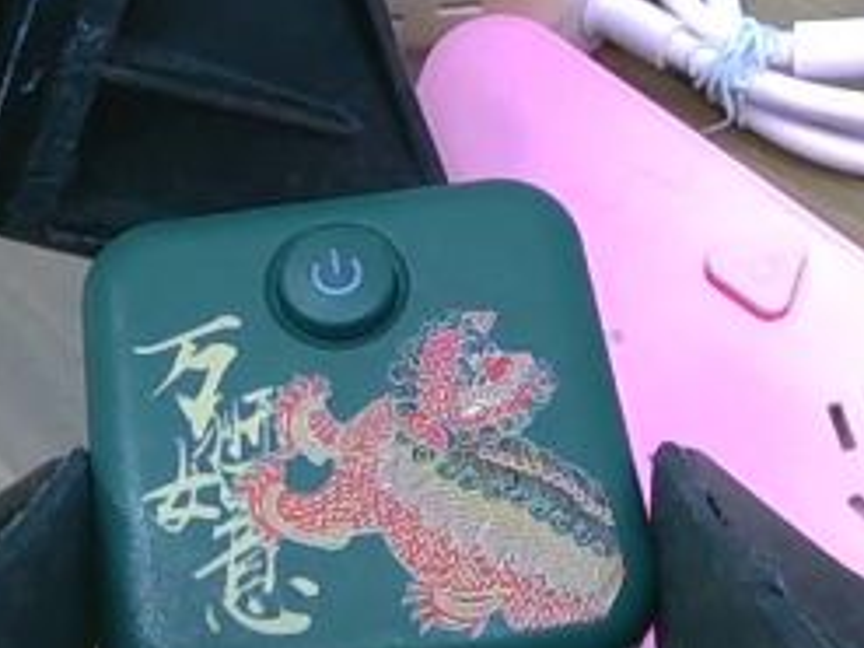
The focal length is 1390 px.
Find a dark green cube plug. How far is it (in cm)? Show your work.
Position in the image: (376, 548)
Endpoints: (103, 523), (630, 456)
Apparent size = √((630 - 103)² + (523 - 456)²) = 531 px
Physical size ≈ 5.3 cm
Distance from the camera = focal length × physical size / apparent size = 1390 × 5.3 / 531 = 13.9 cm
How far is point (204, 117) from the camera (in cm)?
18.5
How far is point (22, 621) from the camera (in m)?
0.119
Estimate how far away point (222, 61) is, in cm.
18.3
